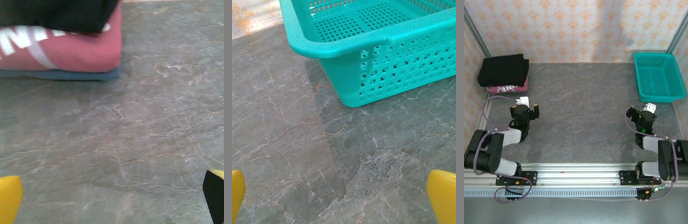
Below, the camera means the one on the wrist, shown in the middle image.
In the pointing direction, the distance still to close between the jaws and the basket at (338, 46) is 54 millimetres.
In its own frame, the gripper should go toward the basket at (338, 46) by 2 millimetres right and 58 millimetres up.
